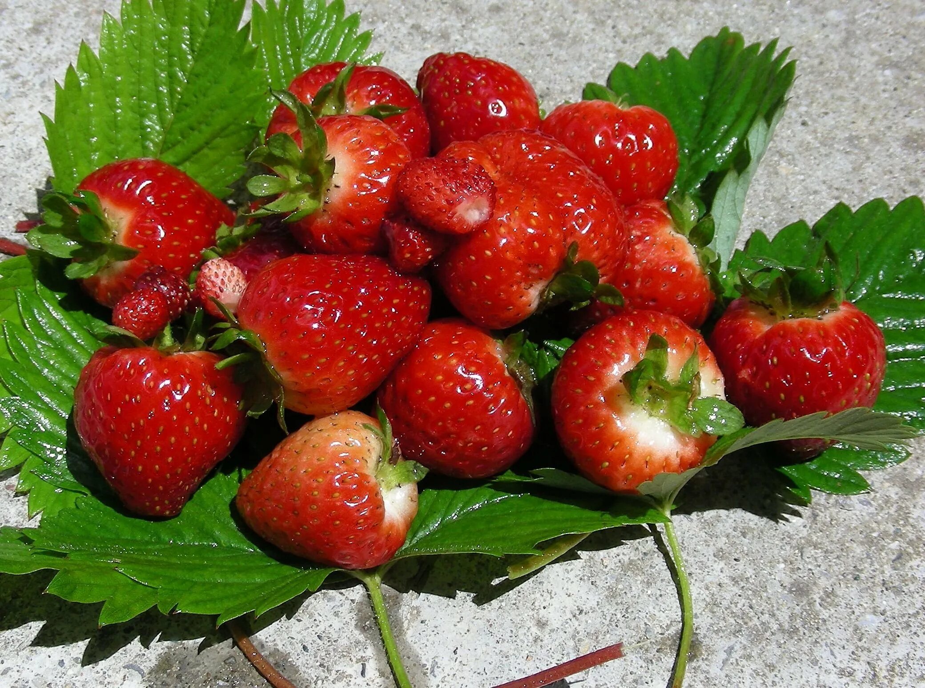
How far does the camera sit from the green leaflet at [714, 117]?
13.4 in.
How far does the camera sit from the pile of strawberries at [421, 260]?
10.8 in.
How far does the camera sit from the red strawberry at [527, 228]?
10.7 in.
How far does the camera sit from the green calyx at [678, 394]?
10.5 in.
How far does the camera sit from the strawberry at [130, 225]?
11.6 in.
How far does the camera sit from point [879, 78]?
14.5 in.
